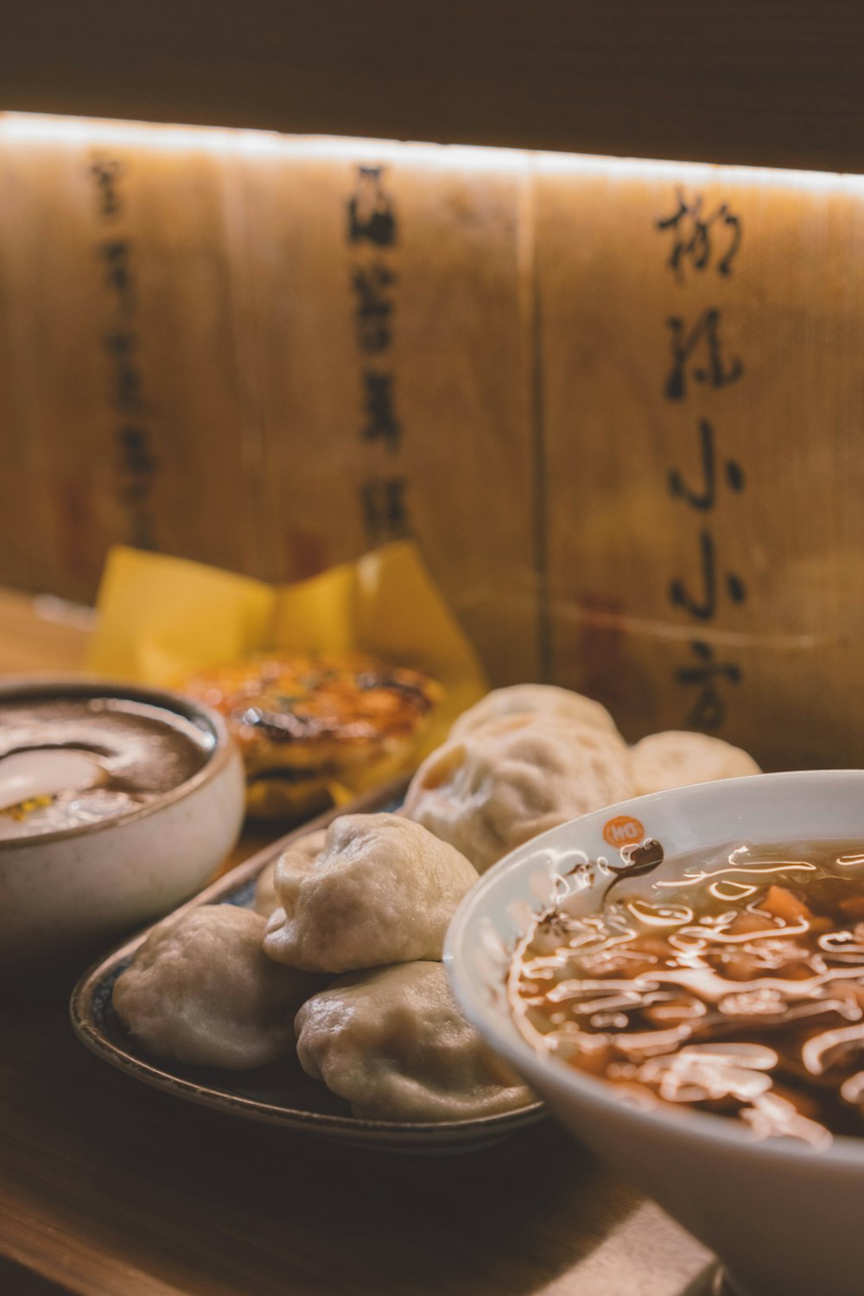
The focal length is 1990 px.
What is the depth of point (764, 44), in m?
0.650
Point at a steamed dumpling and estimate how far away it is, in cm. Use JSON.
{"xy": [402, 1049], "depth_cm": 61.8}
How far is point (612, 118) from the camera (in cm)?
69.8
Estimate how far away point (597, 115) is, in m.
0.701
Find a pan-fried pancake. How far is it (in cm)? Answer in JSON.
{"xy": [318, 724], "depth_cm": 87.5}
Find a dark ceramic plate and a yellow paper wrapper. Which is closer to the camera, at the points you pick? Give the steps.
Dark ceramic plate: at (272, 1081), depth ≈ 65.0 cm
Yellow paper wrapper: at (287, 618), depth ≈ 100.9 cm
Depths: 65.0 < 100.9
Answer: dark ceramic plate
